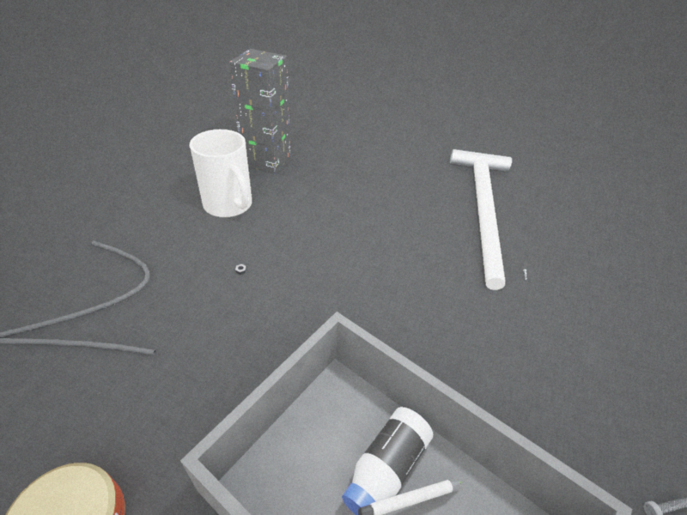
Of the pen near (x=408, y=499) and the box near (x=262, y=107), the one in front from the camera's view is the pen.
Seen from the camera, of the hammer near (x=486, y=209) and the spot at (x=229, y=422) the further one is the hammer near (x=486, y=209).
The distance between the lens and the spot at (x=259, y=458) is 16.2 in.
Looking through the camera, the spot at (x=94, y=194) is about 27.3 in away.
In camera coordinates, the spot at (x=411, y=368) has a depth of 16.2 in.
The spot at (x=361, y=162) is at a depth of 32.0 in.
